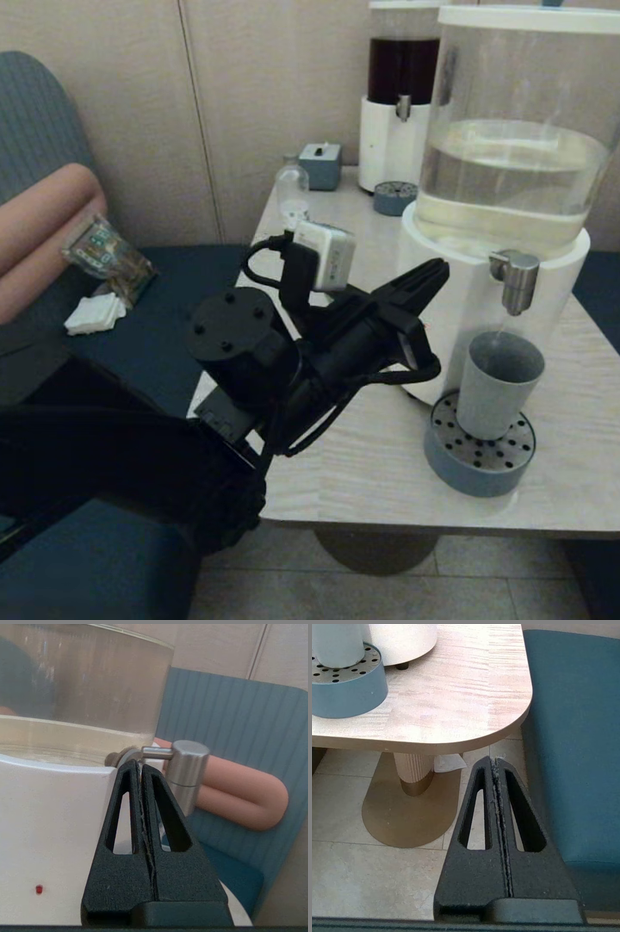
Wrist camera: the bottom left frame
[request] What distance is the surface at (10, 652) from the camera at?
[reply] That's 18.3 cm.
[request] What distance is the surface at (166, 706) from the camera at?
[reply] That's 114.6 cm.
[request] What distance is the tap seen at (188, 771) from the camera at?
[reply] That's 19.2 cm.
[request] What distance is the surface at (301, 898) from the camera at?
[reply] That's 109.7 cm.
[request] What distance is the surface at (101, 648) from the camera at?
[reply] That's 19.2 cm.
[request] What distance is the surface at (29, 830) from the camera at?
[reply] That's 19.9 cm.
